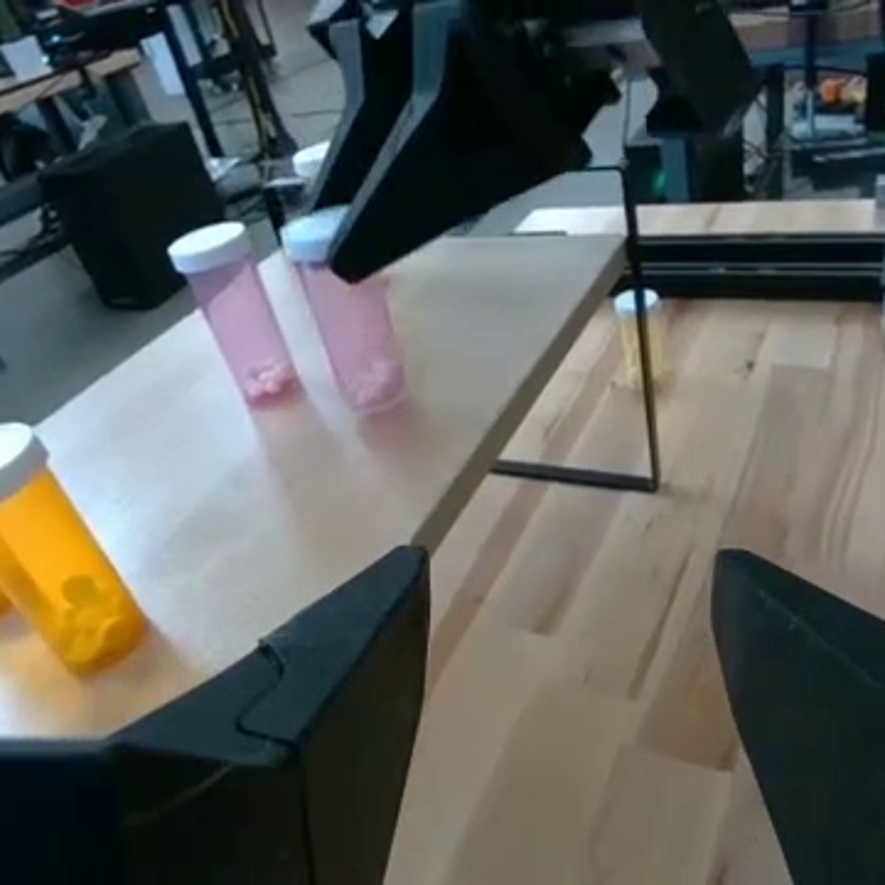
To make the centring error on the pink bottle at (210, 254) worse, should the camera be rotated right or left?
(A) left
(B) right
(B)
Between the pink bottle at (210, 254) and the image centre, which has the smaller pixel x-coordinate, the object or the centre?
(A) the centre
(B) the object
(B)
